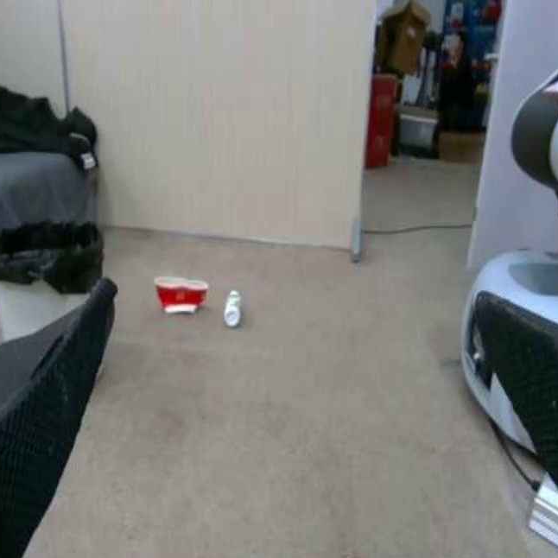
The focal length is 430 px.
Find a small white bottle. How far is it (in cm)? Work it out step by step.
Location: (234, 301)
Edge pixels: (232, 290), (232, 327)
Apparent size = 327 − 290 = 37 px
Physical size ≈ 10.5 cm
Depth = focal length × physical size ÷ apparent size = 430 × 10.5 ÷ 37 = 122.0 cm
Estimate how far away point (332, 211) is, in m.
1.833
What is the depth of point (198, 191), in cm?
189.4
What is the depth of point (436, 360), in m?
1.128
